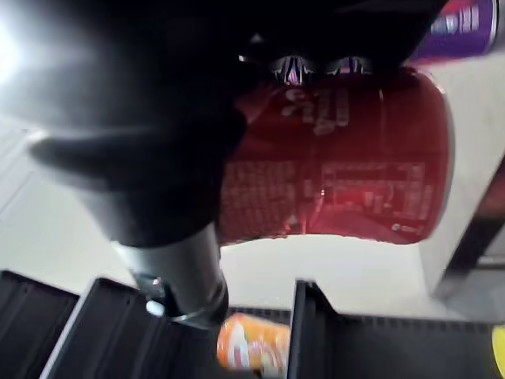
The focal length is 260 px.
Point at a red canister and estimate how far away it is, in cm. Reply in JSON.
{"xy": [348, 171], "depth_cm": 7.9}
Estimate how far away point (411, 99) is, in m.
0.079
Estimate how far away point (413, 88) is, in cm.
8.0
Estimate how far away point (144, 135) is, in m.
0.050
